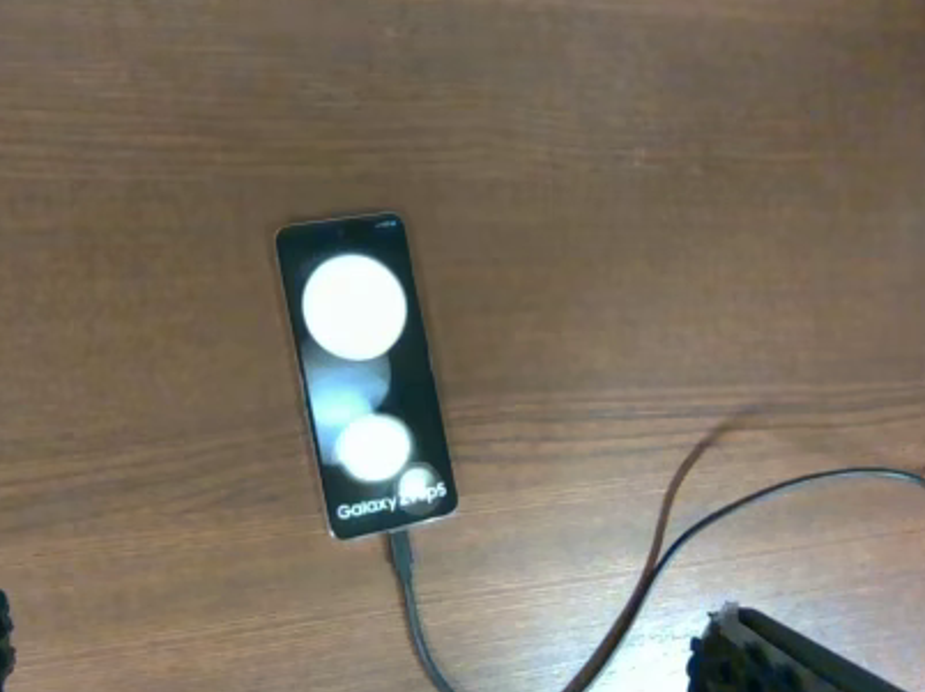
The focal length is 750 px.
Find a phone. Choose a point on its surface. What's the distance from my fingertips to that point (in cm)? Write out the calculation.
Where the fingertips would meet: at (362, 642), depth ≈ 9.5 cm
Phone: at (371, 396), depth ≈ 39.5 cm
Ahead = object depth - fingertip depth = 39.5 - 9.5 = 30.0 cm
Right of the fingertips ≈ 0.2 cm
Down from the fingertips ≈ -2.4 cm
Straight-line distance = √(ahead² + right² + down²) = √(30.0² + 0.2² + (-2.4)²) = 30.1 cm
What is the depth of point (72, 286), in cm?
37.0
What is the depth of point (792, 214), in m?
0.485
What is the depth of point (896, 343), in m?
0.495
